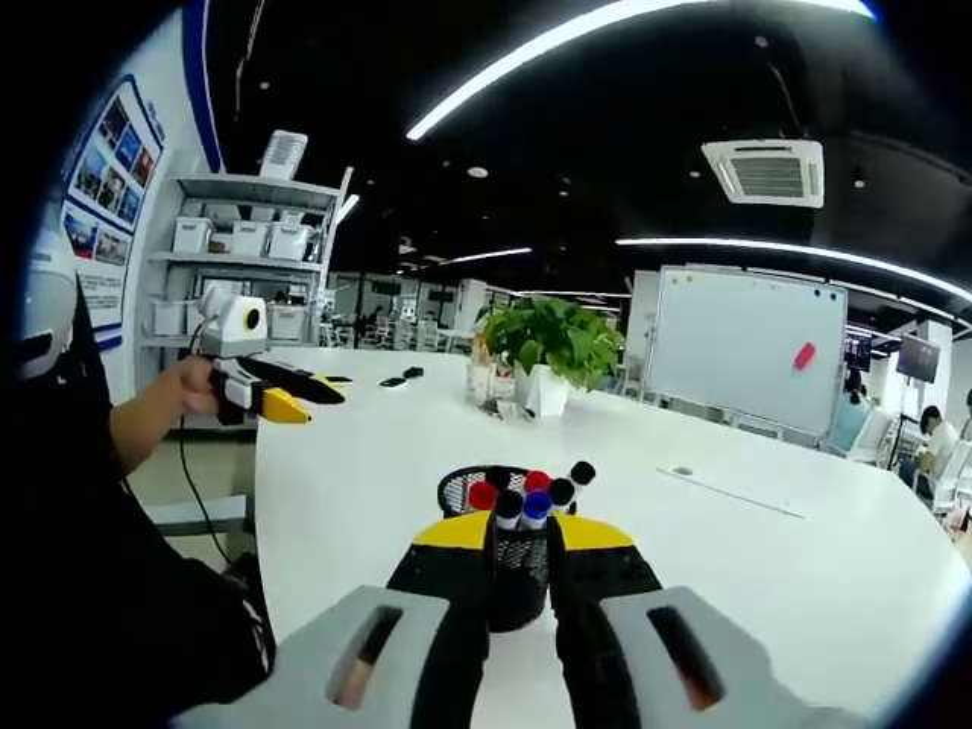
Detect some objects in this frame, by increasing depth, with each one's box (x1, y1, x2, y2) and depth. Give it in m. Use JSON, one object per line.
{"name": "black mesh pen holder", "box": [488, 525, 548, 633], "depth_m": 0.155}
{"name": "green potted plant", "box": [480, 296, 624, 416], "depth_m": 0.711}
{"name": "white storage bin", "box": [267, 222, 311, 261], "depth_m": 1.640}
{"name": "white storage bin", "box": [269, 305, 307, 340], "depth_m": 1.916}
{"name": "white chair", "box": [415, 320, 439, 351], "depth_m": 5.875}

